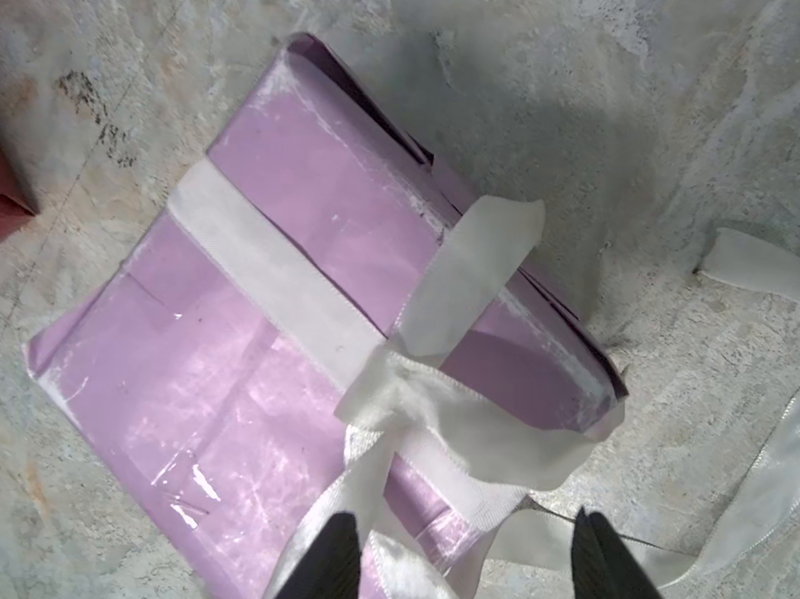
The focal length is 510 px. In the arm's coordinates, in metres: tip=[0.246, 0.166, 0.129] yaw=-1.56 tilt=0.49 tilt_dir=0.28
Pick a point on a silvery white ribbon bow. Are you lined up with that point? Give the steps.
Silvery white ribbon bow: pixel (483, 458)
Where the gripper would land: (476, 465)
Offset right in the picture ≈ 0.001 m
Offset up in the picture ≈ 0.001 m
Picture right, in the arm's axes = (cos(yaw), sin(yaw)) = (cos(-1.56), sin(-1.56)) = (0.011, -1.000)
Picture up, in the arm's axes = (-sin(yaw), cos(yaw)) = (1.000, 0.011)
Move = offset right · picture right + offset up · picture up = 0.001 · (0.011, -1.000) + 0.001 · (1.000, 0.011) = (0.001, -0.001) m
New position = tip + move = (0.246, 0.166) + (0.001, -0.001) = (0.247, 0.165) m
Distance to move = √(0.001² + (-0.001)²) = 0.001 m
Lined up (within 0.02 m)? 0.001 < 0.02, so yes
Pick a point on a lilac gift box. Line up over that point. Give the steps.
Lilac gift box: pixel (201, 405)
Where the gripper would land: (476, 465)
Offset right in the picture ≈ -0.087 m
Offset up in the picture ≈ 0.006 m
Picture right, in the arm's axes = (cos(yaw), sin(yaw)) = (cos(-1.56), sin(-1.56)) = (0.011, -1.000)
Picture up, in the arm's axes = (-sin(yaw), cos(yaw)) = (1.000, 0.011)
Move = offset right · picture right + offset up · picture up = -0.087 · (0.011, -1.000) + 0.006 · (1.000, 0.011) = (0.005, 0.087) m
New position = tip + move = (0.246, 0.166) + (0.005, 0.087) = (0.251, 0.253) m
Distance to move = √(0.005² + 0.087²) = 0.087 m
Already lined up (within 0.02 m)? 0.087 ≥ 0.02, so no
